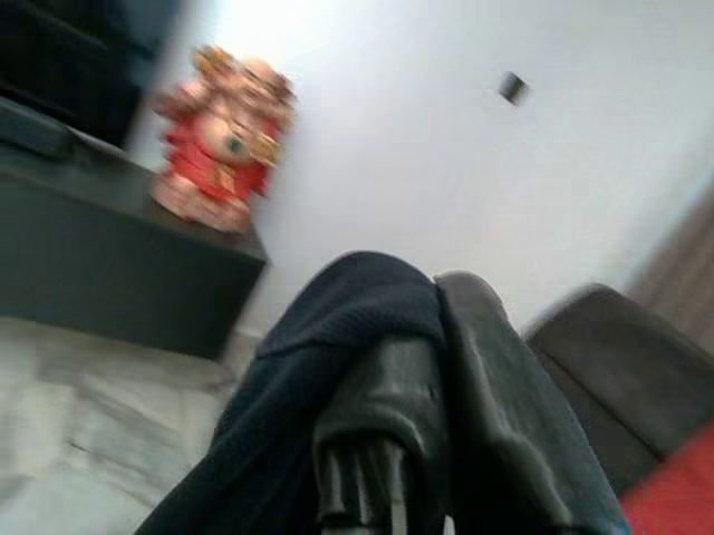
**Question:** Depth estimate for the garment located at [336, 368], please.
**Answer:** 66 mm.

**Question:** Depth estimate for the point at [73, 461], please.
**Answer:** 999 mm.

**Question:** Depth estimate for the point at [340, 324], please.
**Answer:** 67 mm.

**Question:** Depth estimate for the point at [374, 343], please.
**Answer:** 65 mm.

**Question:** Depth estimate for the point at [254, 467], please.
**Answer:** 72 mm.

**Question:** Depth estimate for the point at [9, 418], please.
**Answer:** 1011 mm.

